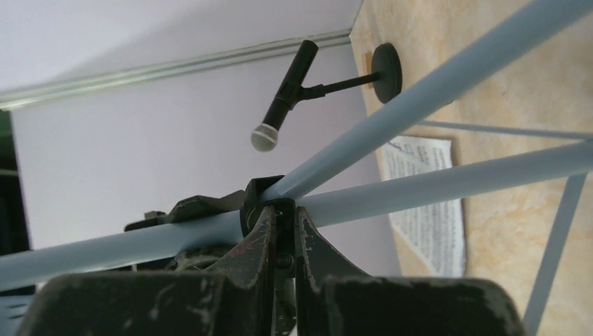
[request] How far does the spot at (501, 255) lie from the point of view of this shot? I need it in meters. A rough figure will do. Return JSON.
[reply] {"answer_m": 0.35}
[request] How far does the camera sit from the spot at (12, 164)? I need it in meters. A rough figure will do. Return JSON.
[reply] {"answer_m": 1.92}
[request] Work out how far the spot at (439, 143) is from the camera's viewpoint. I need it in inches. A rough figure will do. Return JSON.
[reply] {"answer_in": 17}
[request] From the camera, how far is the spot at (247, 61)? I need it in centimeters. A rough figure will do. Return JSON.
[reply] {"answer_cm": 81}
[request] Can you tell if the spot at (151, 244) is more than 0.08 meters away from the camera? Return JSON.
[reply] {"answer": true}
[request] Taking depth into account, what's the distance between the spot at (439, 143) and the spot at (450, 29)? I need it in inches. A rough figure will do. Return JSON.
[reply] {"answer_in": 6}
